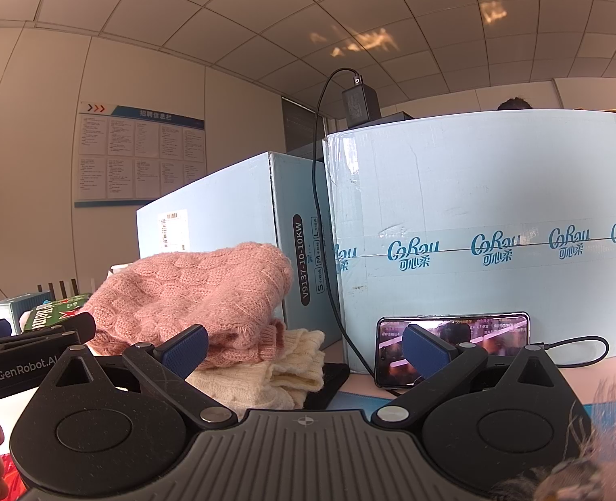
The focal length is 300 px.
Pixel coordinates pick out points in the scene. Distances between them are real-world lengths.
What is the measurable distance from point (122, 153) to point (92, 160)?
0.805 ft

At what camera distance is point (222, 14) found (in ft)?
5.642

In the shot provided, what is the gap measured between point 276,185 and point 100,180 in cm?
193.5

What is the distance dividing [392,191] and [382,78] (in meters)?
3.469

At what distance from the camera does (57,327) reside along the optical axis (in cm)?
12.0

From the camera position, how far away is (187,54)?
7.082 feet

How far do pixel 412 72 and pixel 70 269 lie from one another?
372.9 cm

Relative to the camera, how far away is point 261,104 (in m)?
3.058

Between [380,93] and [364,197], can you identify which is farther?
[380,93]

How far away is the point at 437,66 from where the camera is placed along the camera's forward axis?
2698 mm

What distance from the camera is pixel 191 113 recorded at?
7.564 feet

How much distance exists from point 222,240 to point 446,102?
4.075 meters

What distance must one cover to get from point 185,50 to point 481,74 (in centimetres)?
327.3

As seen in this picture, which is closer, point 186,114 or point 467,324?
point 467,324

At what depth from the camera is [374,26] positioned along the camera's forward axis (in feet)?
6.746

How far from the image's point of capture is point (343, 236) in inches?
12.81

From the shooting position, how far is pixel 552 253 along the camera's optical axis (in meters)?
0.228

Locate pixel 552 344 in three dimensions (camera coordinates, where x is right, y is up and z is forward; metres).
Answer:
(0.245, -0.092, 0.216)

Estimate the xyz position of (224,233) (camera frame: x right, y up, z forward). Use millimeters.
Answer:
(-122, 25, 427)

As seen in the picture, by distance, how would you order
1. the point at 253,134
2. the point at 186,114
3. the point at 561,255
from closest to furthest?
the point at 561,255 < the point at 186,114 < the point at 253,134

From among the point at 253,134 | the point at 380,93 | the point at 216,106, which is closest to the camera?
the point at 216,106

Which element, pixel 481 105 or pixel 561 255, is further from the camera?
pixel 481 105

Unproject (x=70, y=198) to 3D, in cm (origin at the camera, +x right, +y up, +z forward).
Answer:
(-153.6, 34.2, 148.5)
